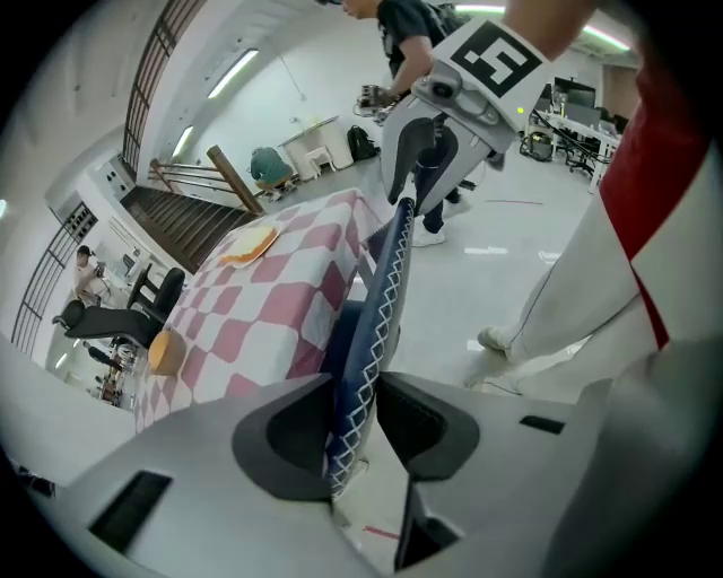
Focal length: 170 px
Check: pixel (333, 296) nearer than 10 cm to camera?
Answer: No.
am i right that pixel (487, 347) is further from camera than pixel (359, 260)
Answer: Yes.
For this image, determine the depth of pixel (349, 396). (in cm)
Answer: 10.0
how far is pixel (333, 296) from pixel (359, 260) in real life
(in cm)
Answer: 13.3
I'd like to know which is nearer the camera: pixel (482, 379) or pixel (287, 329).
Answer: pixel (287, 329)
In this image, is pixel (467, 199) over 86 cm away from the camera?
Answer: Yes.
